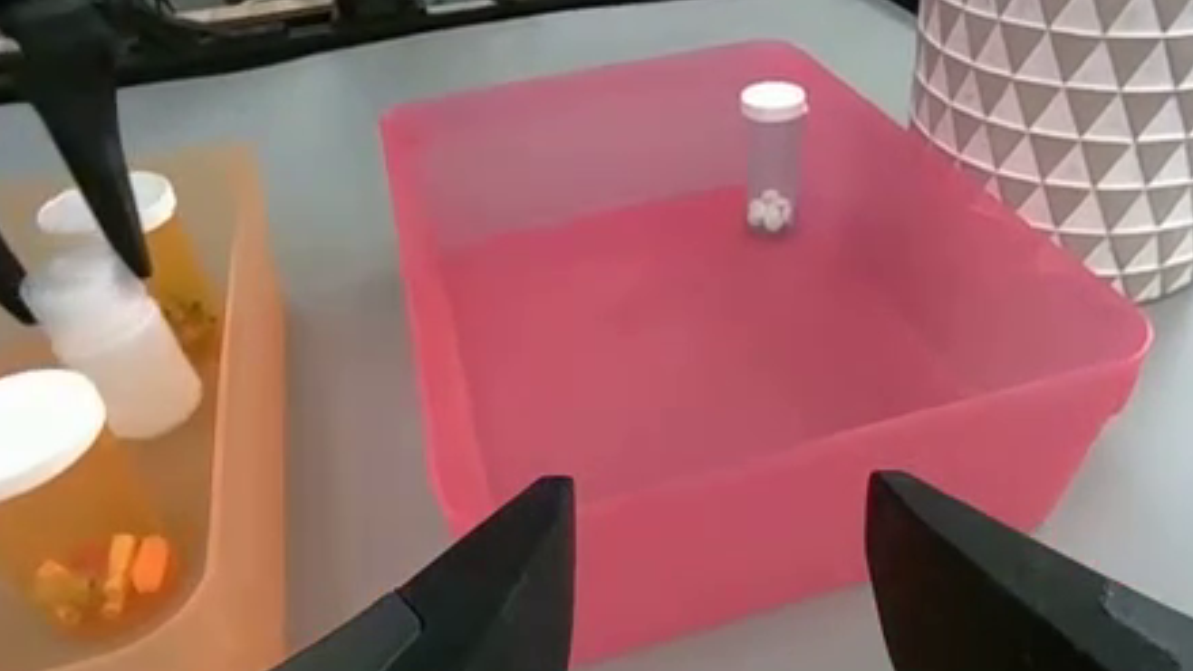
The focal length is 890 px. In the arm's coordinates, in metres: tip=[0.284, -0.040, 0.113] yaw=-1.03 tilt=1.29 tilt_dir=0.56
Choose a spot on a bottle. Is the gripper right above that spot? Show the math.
Bottle: at (112, 343)
Spot straight below the gripper: below the picture
Error right in the picture ~ -0.187 m
Error up in the picture ~ 0.149 m
Picture right, in the arm's axes = (cos(yaw), sin(yaw)) = (cos(-1.03), sin(-1.03)) = (0.515, -0.857)
Picture up, in the arm's axes = (-sin(yaw), cos(yaw)) = (0.857, 0.515)
Move = error right * picture right + error up * picture up = -0.187 * (0.515, -0.857) + 0.149 * (0.857, 0.515) = (0.031, 0.237) m
Target = tip + move = (0.284, -0.040) + (0.031, 0.237) = (0.315, 0.197) m
Distance to move = sqrt(0.031**2 + 0.237**2) = 0.239 m
Lined up (within 0.02 m)? 0.239 >= 0.02, so no
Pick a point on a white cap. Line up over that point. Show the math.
White cap: at (12, 433)
Spot straight below the gripper: below the picture
Error right in the picture ~ -0.179 m
Error up in the picture ~ 0.091 m
Picture right, in the arm's axes = (cos(yaw), sin(yaw)) = (cos(-1.03), sin(-1.03)) = (0.515, -0.857)
Picture up, in the arm's axes = (-sin(yaw), cos(yaw)) = (0.857, 0.515)
Move = error right * picture right + error up * picture up = -0.179 * (0.515, -0.857) + 0.091 * (0.857, 0.515) = (-0.014, 0.200) m
Target = tip + move = (0.284, -0.040) + (-0.014, 0.200) = (0.270, 0.160) m
Distance to move = sqrt((-0.014)**2 + 0.200**2) = 0.200 m
Lined up already (within 0.02 m)? 0.200 >= 0.02, so no
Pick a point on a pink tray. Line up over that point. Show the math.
Pink tray: at (699, 362)
Spot straight below the gripper: below the picture
Error right in the picture ~ -0.002 m
Error up in the picture ~ 0.187 m
Picture right, in the arm's axes = (cos(yaw), sin(yaw)) = (cos(-1.03), sin(-1.03)) = (0.515, -0.857)
Picture up, in the arm's axes = (-sin(yaw), cos(yaw)) = (0.857, 0.515)
Move = error right * picture right + error up * picture up = -0.002 * (0.515, -0.857) + 0.187 * (0.857, 0.515) = (0.159, 0.098) m
Target = tip + move = (0.284, -0.040) + (0.159, 0.098) = (0.443, 0.058) m
Distance to move = sqrt(0.159**2 + 0.098**2) = 0.187 m
Lined up already (within 0.02 m)? 0.187 >= 0.02, so no
